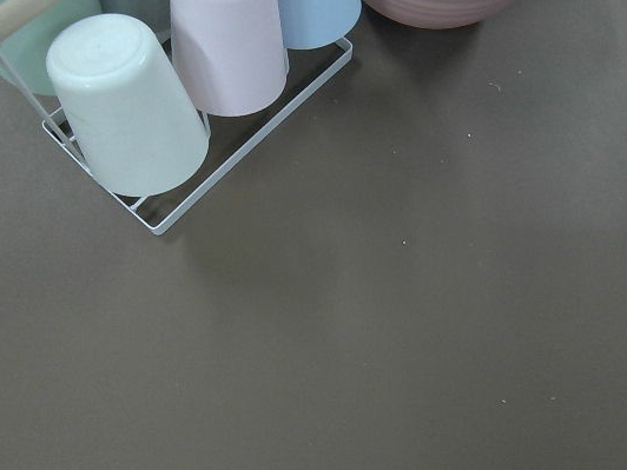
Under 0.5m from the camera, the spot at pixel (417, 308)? yep
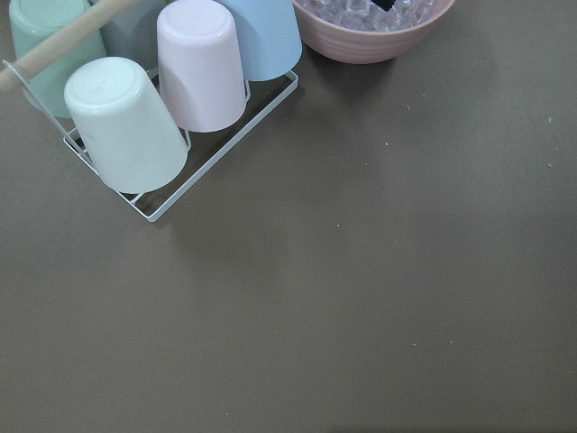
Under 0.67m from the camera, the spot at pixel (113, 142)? yep
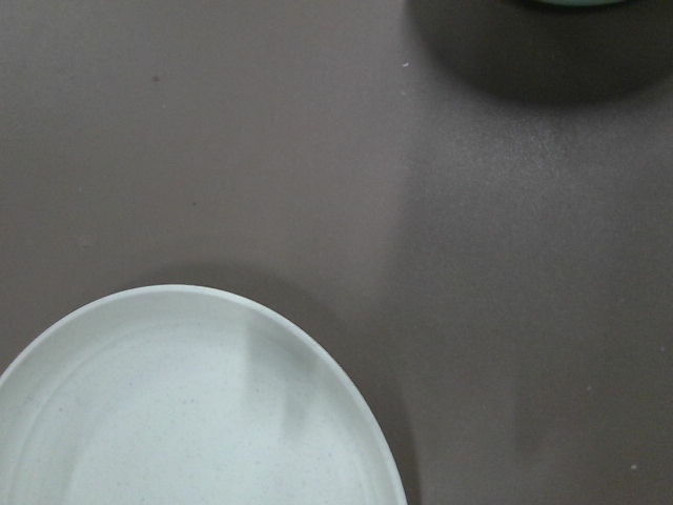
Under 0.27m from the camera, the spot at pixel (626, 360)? yep
